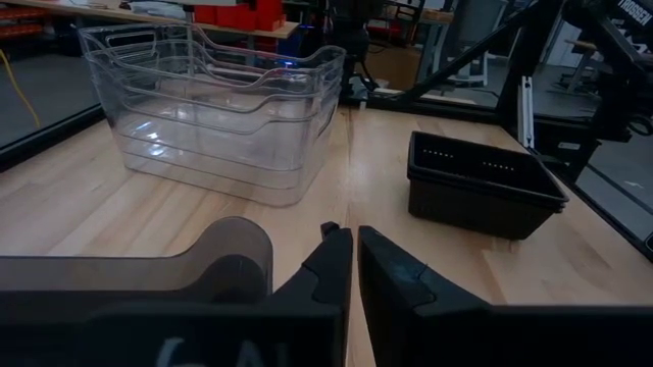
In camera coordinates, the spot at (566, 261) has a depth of 13.9 inches.
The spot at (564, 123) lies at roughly 26.6 inches from the camera.
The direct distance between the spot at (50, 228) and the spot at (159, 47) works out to 10.4 inches.
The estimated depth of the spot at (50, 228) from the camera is 11.9 inches.
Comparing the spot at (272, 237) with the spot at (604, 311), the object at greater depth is the spot at (272, 237).
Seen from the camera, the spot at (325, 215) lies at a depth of 14.5 inches.
